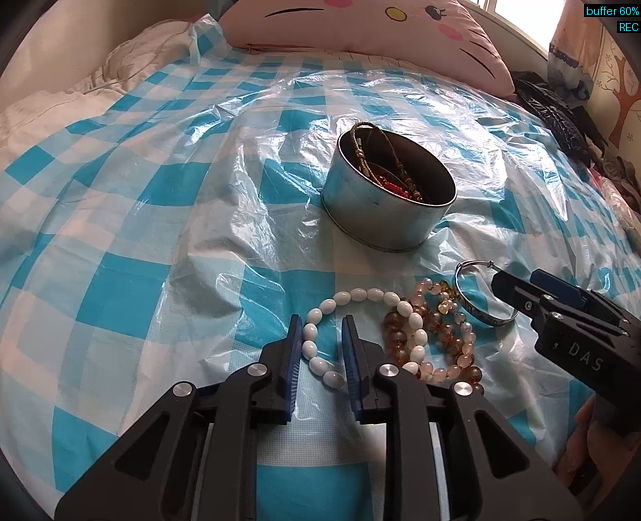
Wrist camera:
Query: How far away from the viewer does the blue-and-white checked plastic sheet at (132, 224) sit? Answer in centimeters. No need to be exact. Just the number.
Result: 15
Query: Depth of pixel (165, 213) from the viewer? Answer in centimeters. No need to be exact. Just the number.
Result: 16
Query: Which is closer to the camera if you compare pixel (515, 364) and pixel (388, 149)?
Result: pixel (515, 364)
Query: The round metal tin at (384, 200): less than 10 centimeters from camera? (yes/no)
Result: no
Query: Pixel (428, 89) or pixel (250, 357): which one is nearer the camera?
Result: pixel (250, 357)
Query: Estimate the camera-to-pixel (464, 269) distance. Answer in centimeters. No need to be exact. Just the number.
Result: 17
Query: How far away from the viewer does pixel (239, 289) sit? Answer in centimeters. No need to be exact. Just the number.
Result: 12
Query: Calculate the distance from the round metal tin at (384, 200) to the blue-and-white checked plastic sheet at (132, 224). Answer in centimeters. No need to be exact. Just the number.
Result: 18
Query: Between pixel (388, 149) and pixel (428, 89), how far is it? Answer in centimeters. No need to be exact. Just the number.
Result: 49
